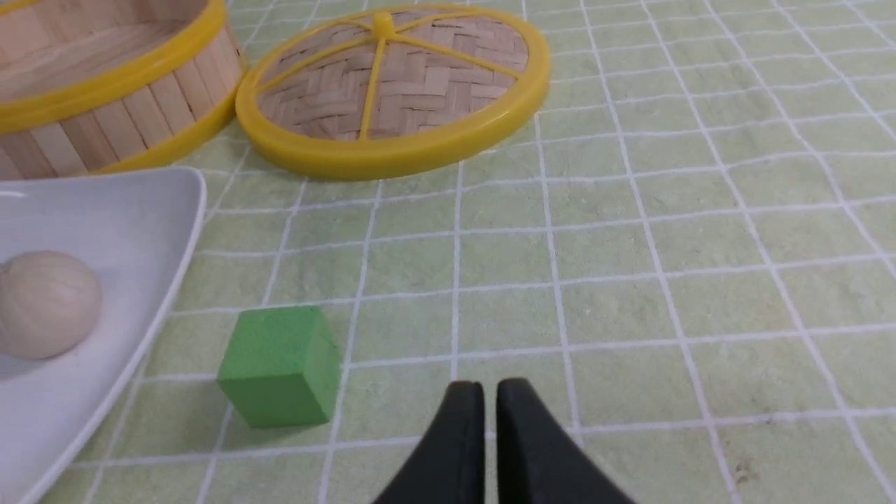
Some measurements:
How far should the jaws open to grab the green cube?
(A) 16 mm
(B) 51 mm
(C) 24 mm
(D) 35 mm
B
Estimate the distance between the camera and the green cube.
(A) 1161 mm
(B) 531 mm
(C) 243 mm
C
